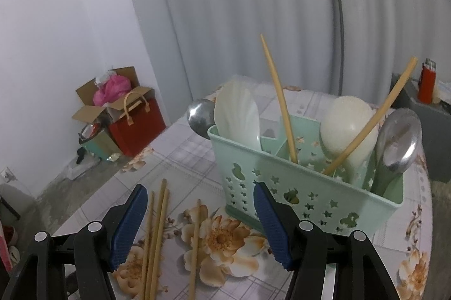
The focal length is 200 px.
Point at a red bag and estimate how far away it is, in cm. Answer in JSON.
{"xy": [138, 129], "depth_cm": 113.4}
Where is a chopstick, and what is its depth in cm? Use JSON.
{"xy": [279, 88], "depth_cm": 16.3}
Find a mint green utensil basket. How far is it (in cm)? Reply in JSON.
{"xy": [342, 207], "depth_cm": 10.5}
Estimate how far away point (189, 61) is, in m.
1.172
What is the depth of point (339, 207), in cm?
10.7
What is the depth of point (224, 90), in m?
0.174
